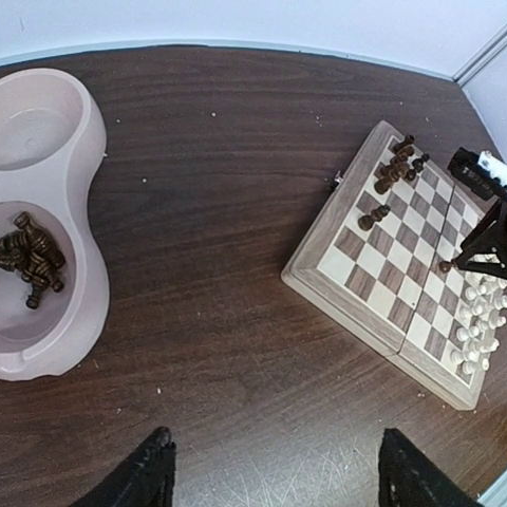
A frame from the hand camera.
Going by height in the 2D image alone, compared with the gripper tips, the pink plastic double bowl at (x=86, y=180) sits higher.
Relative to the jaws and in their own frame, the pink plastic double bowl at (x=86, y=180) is 7.1 inches left, 1.4 inches up and 9.4 inches forward.
